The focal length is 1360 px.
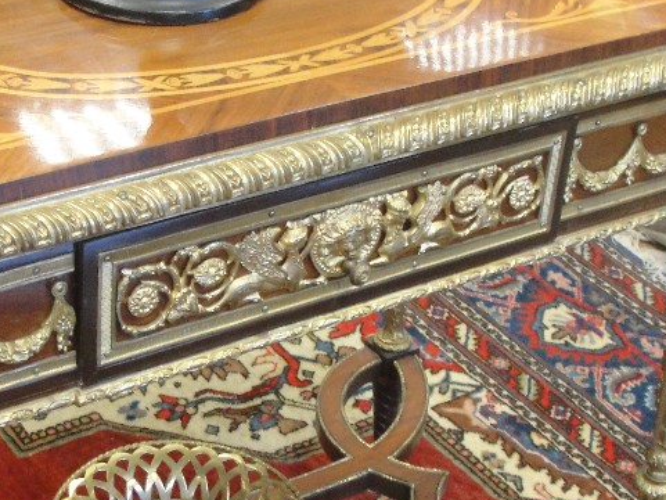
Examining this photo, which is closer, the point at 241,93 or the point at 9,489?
the point at 241,93

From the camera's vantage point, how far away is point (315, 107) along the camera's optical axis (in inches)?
46.9

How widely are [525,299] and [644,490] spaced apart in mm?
917

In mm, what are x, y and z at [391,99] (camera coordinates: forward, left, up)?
(1236, -51, 134)

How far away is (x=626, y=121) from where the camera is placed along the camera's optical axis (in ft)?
4.74

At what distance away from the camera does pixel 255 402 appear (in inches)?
89.0

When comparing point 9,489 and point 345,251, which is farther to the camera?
point 9,489

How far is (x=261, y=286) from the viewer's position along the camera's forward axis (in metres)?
1.25

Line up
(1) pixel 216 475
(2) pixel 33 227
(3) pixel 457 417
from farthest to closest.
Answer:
(3) pixel 457 417
(1) pixel 216 475
(2) pixel 33 227

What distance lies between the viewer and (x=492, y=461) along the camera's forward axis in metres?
2.19

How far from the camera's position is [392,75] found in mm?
1260

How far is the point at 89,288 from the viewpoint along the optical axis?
3.72ft

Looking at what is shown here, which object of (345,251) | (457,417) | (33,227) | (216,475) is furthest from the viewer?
(457,417)

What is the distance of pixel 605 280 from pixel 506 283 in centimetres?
20

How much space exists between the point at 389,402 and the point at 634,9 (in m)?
0.86

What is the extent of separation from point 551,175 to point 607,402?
3.33 ft

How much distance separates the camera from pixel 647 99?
144 cm

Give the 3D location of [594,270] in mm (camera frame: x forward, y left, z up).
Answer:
(2717, -511, -43)

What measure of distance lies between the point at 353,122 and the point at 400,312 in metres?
0.88

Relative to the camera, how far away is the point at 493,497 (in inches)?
83.5

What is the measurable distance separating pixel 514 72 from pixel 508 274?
1.41 m

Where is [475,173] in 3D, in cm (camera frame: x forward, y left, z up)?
(135, -14, 7)

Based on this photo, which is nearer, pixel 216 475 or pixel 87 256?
pixel 87 256
